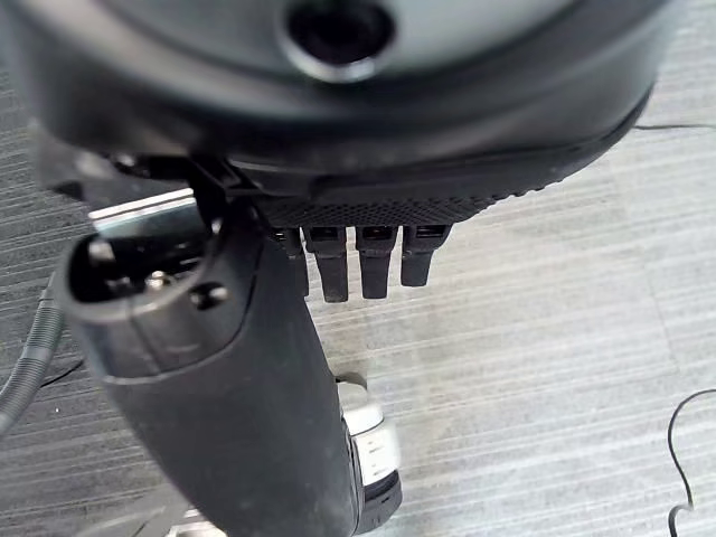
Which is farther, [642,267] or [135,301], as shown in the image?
[642,267]

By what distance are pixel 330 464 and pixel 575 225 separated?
694mm

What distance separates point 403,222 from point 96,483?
0.774m

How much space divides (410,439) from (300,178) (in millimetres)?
605

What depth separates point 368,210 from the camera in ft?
0.263

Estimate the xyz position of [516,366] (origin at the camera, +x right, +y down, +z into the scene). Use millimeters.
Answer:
(276, 150, 585)

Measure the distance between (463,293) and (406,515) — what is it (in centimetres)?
38.8

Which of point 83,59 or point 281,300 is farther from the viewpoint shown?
point 281,300

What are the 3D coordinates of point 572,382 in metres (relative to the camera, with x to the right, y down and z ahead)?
(0.369, 0.175, 0.579)

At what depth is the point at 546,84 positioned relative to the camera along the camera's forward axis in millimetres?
45

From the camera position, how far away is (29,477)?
592 millimetres

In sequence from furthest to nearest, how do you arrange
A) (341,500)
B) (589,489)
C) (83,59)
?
(589,489)
(341,500)
(83,59)

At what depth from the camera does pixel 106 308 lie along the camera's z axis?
4.7 centimetres

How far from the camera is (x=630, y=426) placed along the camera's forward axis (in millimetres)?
568

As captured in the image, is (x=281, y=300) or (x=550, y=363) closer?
(x=281, y=300)

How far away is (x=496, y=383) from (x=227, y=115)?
629mm

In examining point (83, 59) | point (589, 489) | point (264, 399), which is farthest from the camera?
point (589, 489)

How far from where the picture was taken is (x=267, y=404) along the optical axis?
2.48 inches

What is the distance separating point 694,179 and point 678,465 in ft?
1.699

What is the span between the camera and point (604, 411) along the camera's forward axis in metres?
0.571

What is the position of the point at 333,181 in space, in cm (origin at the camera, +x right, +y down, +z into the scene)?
(-0.4, -1.7, 5.9)

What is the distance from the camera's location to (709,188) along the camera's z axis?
62.8 centimetres

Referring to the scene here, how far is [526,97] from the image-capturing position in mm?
46
